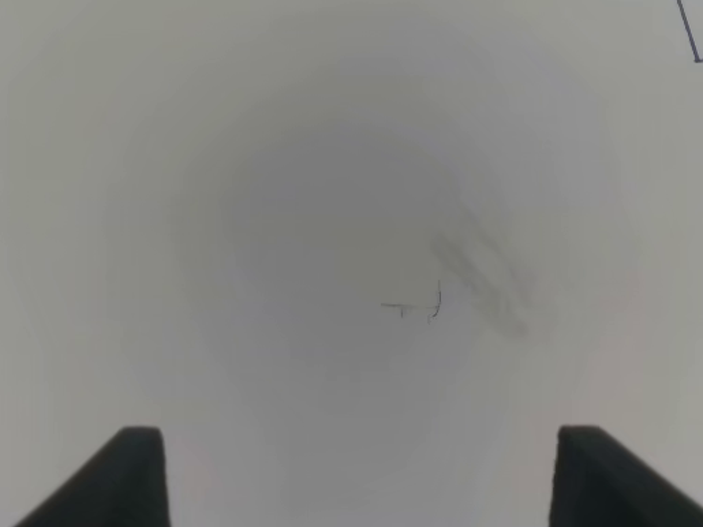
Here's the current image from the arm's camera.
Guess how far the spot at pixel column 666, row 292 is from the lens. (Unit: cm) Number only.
40.2
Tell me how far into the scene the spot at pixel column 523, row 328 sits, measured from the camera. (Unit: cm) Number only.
39.2
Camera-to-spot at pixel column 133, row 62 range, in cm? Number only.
48.8
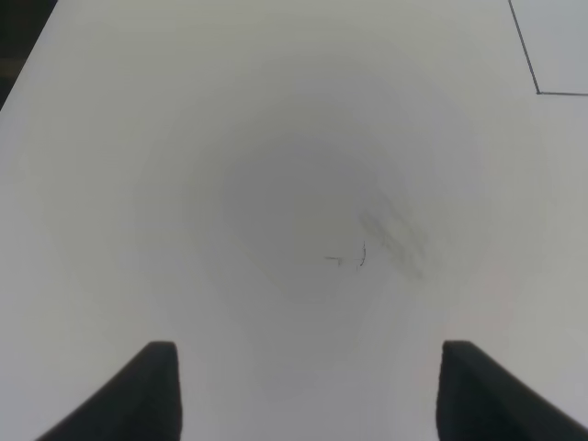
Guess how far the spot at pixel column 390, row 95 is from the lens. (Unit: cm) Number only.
48.7
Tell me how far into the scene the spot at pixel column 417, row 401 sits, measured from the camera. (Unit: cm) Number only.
34.2
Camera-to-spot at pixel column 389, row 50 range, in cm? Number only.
51.7
